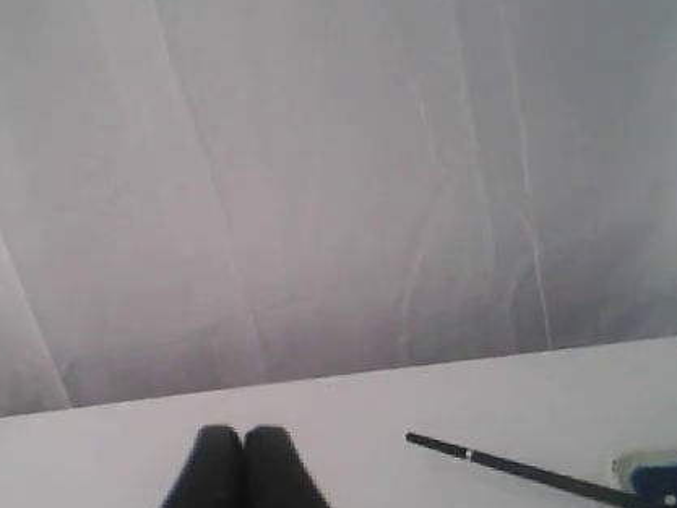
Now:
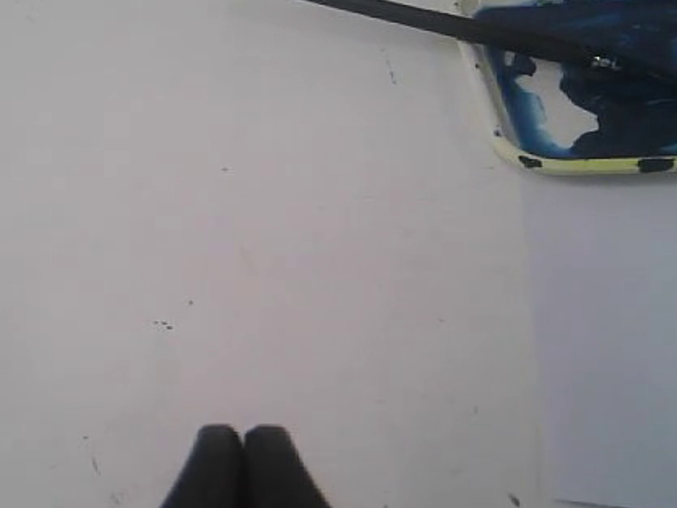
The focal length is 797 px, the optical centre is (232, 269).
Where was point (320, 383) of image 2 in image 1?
out of view
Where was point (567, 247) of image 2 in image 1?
out of view
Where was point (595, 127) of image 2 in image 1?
out of view
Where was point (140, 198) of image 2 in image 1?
out of view
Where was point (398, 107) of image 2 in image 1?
out of view
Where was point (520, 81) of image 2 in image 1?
out of view
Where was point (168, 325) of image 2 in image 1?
out of view
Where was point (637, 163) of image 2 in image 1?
out of view
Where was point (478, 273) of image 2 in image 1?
out of view
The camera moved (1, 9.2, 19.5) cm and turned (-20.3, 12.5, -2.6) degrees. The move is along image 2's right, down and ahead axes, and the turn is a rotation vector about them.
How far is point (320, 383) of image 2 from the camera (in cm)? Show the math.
Match in image 1: out of view, so can't triangulate
Depth ~ 30.1 cm
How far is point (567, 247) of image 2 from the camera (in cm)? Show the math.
Match in image 1: out of view, so can't triangulate
Depth ~ 34.4 cm
